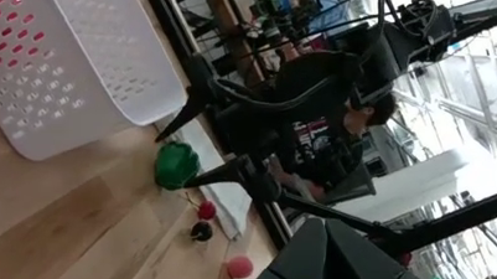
How far are the pincers' tips from the pink ball at (239,264) (centimeters)?

43.9

